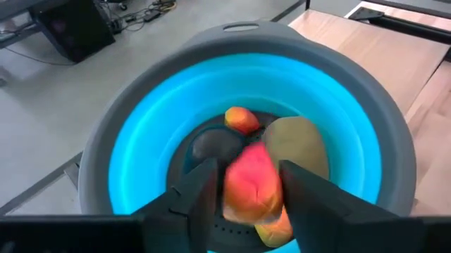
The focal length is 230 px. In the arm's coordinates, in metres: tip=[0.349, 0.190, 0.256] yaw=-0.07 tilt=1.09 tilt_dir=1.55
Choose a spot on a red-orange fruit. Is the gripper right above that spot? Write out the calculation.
Red-orange fruit: at (251, 186)
Where the gripper would land: (248, 168)
Offset right in the picture ≈ 0.000 m
Offset up in the picture ≈ -0.015 m
Picture right, in the arm's axes = (cos(yaw), sin(yaw)) = (cos(-0.07), sin(-0.07)) = (0.998, -0.070)
Picture up, in the arm's axes = (-sin(yaw), cos(yaw)) = (0.070, 0.998)
Move = offset right × picture right + offset up × picture up = 0.000 × (0.998, -0.070) + (-0.015) × (0.070, 0.998) = (-0.001, -0.015) m
Goal = tip + move = (0.349, 0.190) + (-0.001, -0.015) = (0.348, 0.175) m
Distance to move = √((-0.001)² + (-0.015)²) = 0.015 m
Lined up (within 0.02 m)? 0.015 < 0.02, so yes
